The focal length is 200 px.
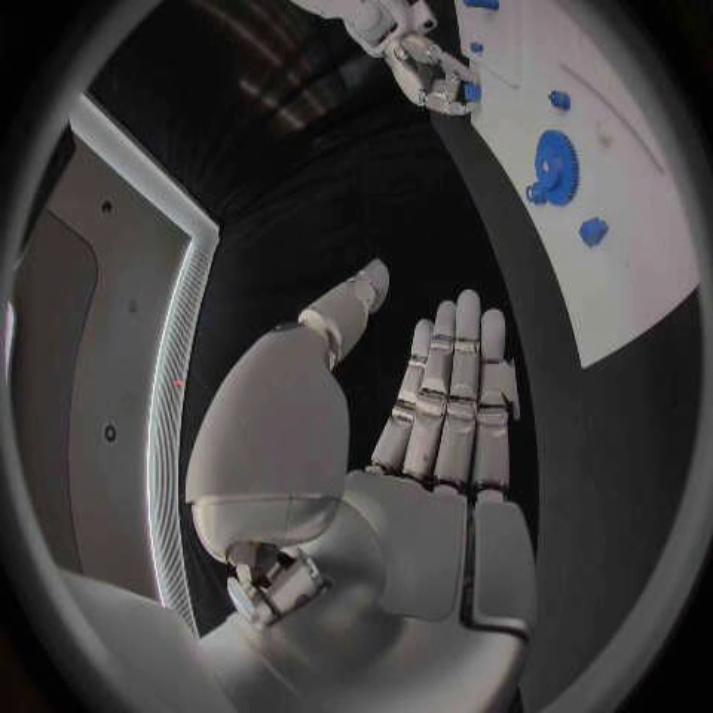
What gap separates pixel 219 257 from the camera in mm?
1365

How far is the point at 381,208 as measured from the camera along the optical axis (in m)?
0.82

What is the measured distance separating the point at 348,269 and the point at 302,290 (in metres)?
0.23

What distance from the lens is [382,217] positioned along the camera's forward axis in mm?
803

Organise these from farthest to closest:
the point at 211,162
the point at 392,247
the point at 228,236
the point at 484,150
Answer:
the point at 228,236 → the point at 211,162 → the point at 392,247 → the point at 484,150

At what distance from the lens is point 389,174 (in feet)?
2.84

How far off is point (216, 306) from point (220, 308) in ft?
0.25

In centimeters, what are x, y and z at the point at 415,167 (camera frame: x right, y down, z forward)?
(26.9, -74.6, 81.4)

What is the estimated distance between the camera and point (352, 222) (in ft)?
2.84

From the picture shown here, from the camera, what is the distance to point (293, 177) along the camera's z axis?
121.4 cm

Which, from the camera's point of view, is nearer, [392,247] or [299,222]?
[392,247]

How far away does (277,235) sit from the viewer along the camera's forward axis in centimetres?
107.8

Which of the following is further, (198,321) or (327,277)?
(198,321)

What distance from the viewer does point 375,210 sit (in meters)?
0.83

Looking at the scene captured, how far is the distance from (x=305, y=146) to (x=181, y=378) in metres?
1.54

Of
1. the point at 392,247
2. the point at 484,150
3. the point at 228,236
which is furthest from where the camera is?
the point at 228,236

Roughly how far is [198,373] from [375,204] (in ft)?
4.25

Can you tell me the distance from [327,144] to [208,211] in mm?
1183

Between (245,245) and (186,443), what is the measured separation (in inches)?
44.31

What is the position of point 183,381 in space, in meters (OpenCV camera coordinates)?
(-1.185, 0.129, 1.053)

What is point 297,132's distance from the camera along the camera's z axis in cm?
101.8

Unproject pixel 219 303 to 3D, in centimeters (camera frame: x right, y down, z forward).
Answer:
(-94.1, -28.5, 114.9)

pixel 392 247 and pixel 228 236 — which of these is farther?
pixel 228 236
